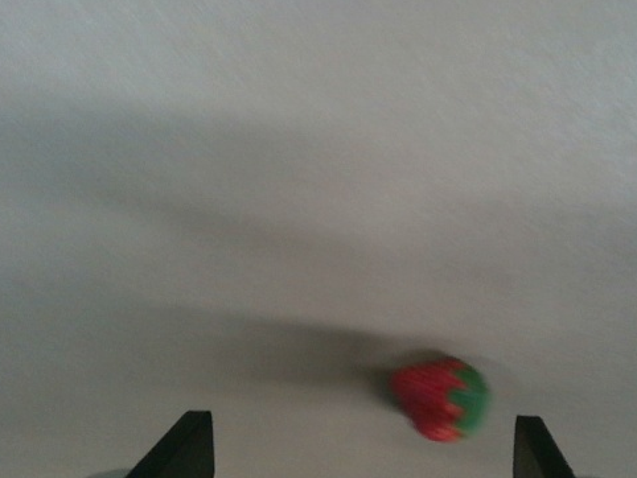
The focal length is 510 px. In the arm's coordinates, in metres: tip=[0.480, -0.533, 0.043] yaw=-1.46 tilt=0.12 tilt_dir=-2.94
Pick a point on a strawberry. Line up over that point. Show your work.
Strawberry: at (443, 396)
Going straight down, the gripper lands at: (370, 379)
Gap right in the image ≈ 0.027 m
Gap up in the image ≈ 0.002 m
Image right, in the arm's axes = (cos(yaw), sin(yaw)) = (cos(-1.46), sin(-1.46)) = (0.111, -0.994)
Image up, in the arm's axes = (-sin(yaw), cos(yaw)) = (0.994, 0.111)
Move = gap right · image right + gap up · image up = 0.027 · (0.111, -0.994) + 0.002 · (0.994, 0.111) = (0.005, -0.027) m
Goal = tip + move = (0.480, -0.533) + (0.005, -0.027) = (0.485, -0.560) m
Distance to move = √(0.005² + (-0.027)²) = 0.027 m
Lined up before moving (within 0.02 m)? 0.027 ≥ 0.02, so no
